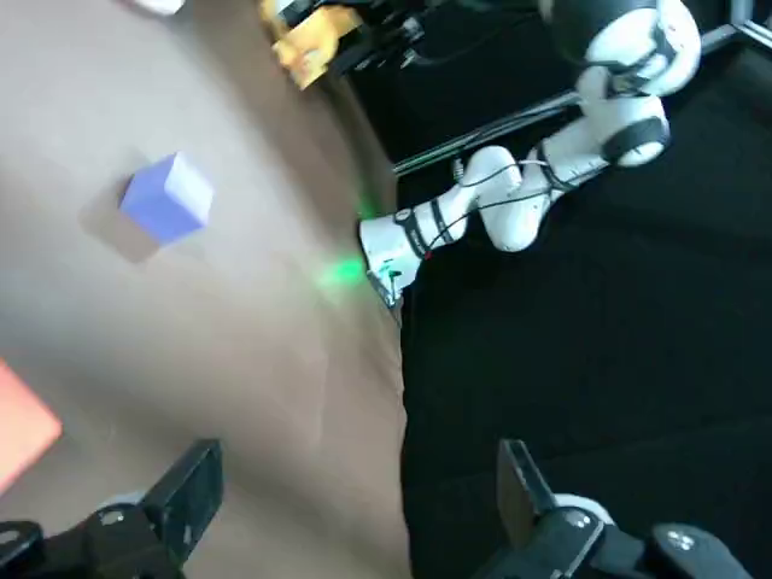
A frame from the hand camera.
Which way, right or left, should the robot turn its wrist to bring the orange block at (x=30, y=427) to the middle of the picture?
Answer: left
If the gripper always grabs whichever remaining object is closest to the camera, would it grab the purple foam block at (x=167, y=199) later than the orange block at (x=30, y=427)?
Answer: yes
Hand placement for shoving the purple foam block at (x=167, y=199) away from the gripper: left or right side of it, from the camera's view?
Answer: right
If only the left half of the picture were blacked out, would the orange block at (x=30, y=427) be mostly blacked out too?
Answer: yes
In 'the orange block at (x=30, y=427) is ___ the camera than the purple foam block at (x=167, y=199)', which phrase, closer to or farther from, would make the sentence right?
Answer: closer to
